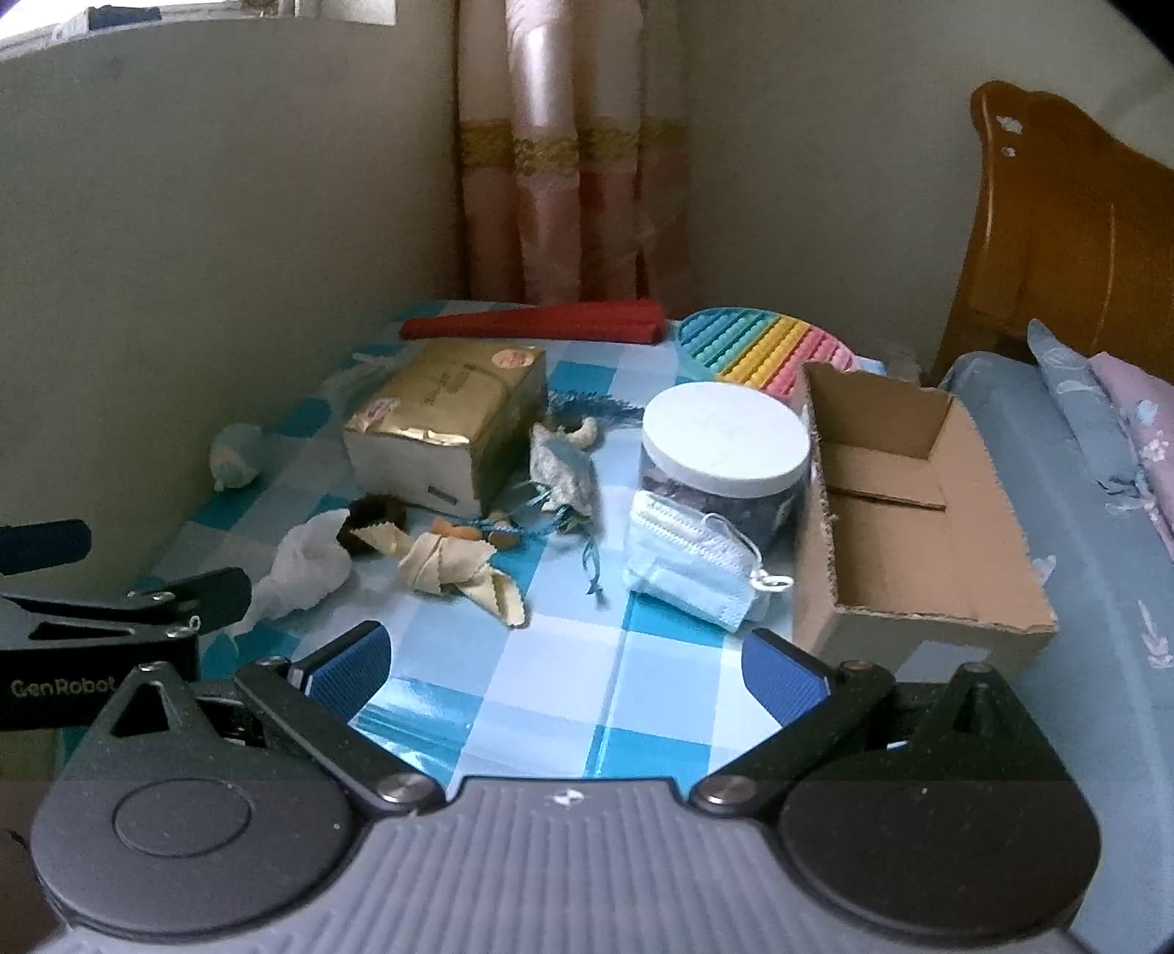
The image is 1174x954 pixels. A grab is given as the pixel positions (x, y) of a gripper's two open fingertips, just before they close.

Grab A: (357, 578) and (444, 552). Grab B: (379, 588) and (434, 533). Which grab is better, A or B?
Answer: B

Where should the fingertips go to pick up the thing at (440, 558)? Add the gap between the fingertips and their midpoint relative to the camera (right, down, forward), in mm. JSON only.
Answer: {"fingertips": [[371, 601], [411, 531]], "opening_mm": 55, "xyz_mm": [-102, 35, 299]}

